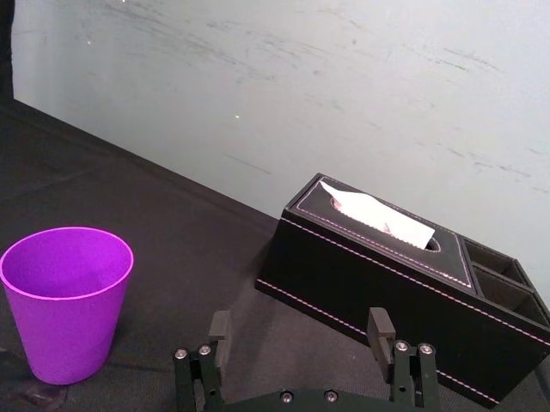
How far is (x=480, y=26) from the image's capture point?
524 mm

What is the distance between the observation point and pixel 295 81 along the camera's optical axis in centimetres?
65.4

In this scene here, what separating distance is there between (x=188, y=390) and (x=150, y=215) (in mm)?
283

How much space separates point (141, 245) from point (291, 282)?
15.6 centimetres

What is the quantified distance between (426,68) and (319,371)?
0.522 m

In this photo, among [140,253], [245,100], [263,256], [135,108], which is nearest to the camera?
[140,253]

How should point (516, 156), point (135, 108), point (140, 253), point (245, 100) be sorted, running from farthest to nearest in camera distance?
point (135, 108), point (245, 100), point (516, 156), point (140, 253)

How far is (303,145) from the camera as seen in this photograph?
0.694 meters

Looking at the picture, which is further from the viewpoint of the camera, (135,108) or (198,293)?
(135,108)

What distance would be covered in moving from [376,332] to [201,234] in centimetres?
26.6

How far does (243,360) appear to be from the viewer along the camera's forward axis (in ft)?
0.865

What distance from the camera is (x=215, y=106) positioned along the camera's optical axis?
28.74 inches

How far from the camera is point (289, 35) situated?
0.628 meters

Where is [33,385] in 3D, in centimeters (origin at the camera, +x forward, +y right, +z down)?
(20.1, -14.7, 10.5)

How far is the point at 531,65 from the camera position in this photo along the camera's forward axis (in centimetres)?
52.0

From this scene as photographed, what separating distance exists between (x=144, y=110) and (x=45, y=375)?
2.314 feet

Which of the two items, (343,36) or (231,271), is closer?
(231,271)

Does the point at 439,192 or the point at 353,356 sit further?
the point at 439,192

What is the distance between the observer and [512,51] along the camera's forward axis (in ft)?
1.711

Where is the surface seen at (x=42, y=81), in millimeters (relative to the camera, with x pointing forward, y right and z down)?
(866, -609, -335)

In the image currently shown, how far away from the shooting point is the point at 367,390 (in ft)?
0.902

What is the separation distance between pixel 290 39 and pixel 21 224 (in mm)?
529

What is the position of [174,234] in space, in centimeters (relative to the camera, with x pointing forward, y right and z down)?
(37.2, -11.5, 2.6)
